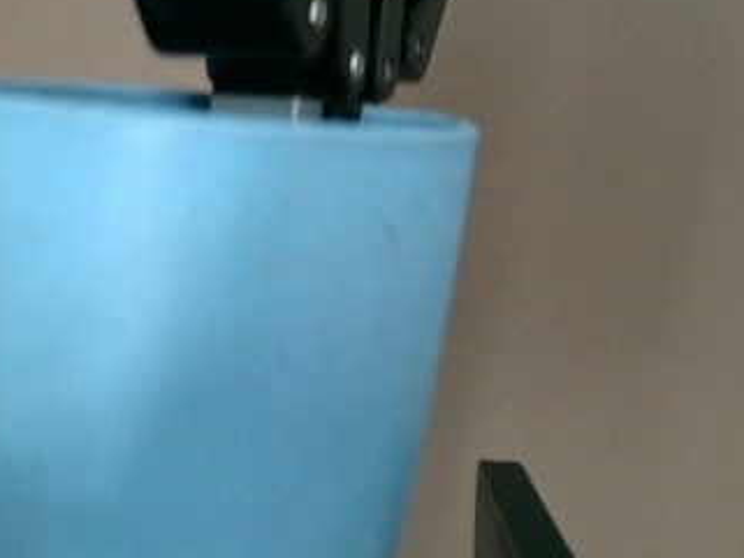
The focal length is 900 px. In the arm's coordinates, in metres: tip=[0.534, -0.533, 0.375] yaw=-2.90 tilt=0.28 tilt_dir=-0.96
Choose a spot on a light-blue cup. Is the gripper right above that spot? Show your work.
Light-blue cup: at (191, 297)
Where the gripper would land: (222, 518)
Gap right in the image ≈ 0.005 m (as if seen from straight overhead; perspective puts the point's pixel left of the landing spot)
Gap up in the image ≈ 0.039 m
Image right, in the arm's axes = (cos(yaw), sin(yaw)) = (cos(-2.90), sin(-2.90)) = (-0.971, -0.239)
Image up, in the arm's axes = (-sin(yaw), cos(yaw)) = (0.239, -0.971)
Move = gap right × image right + gap up × image up = 0.005 × (-0.971, -0.239) + 0.039 × (0.239, -0.971) = (0.004, -0.039) m
Goal = tip + move = (0.534, -0.533) + (0.004, -0.039) = (0.538, -0.572) m
Distance to move = √(0.004² + (-0.039)²) = 0.039 m
Lined up (within 0.02 m)? 0.039 ≥ 0.02, so no
